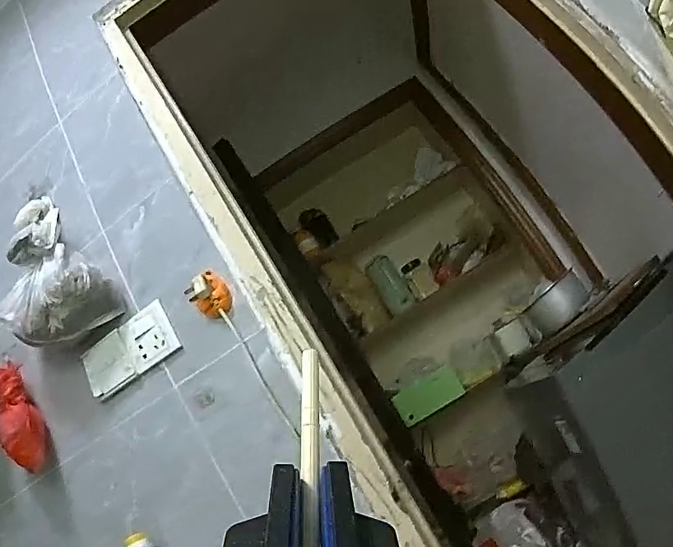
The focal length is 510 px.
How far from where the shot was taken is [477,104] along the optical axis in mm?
1806

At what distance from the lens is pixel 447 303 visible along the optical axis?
6.641 ft

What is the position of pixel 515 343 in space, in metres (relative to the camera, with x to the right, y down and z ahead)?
(0.669, 0.244, 1.793)

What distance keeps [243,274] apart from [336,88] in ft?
4.963

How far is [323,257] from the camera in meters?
2.049

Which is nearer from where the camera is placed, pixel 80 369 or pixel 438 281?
pixel 80 369

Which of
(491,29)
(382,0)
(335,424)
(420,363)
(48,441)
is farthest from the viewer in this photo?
(420,363)

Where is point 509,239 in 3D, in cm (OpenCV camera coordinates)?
(70.6, -15.2, 198.8)

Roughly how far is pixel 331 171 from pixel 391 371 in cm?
91.6

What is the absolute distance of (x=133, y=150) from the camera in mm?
818

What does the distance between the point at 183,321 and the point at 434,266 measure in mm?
1461

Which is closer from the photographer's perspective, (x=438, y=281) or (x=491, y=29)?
(x=491, y=29)

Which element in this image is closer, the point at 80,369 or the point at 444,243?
the point at 80,369

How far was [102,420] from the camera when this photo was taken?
2.340 ft

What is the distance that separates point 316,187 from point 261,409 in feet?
5.491

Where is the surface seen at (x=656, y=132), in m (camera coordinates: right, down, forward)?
(0.539, -0.259, 0.711)

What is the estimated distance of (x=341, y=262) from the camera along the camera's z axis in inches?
82.22

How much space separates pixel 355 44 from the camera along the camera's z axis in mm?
1820

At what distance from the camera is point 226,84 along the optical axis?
1651 millimetres

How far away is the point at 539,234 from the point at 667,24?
133.9 cm

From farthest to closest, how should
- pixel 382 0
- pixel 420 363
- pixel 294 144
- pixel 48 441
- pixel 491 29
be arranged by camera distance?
pixel 294 144, pixel 420 363, pixel 382 0, pixel 491 29, pixel 48 441

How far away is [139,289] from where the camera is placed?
751 mm

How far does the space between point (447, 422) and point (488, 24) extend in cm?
139.8
